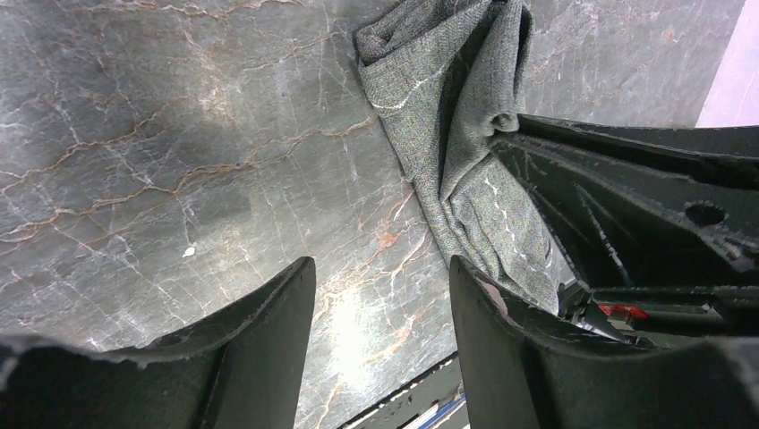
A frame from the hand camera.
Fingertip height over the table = 51 mm
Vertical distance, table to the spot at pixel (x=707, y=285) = 137 mm
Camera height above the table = 148 mm
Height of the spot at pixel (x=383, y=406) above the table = 0 mm
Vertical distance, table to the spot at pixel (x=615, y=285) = 110 mm
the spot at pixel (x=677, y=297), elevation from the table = 131 mm
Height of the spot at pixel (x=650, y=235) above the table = 118 mm
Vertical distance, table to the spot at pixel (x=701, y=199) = 127 mm
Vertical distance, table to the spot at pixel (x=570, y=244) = 89 mm
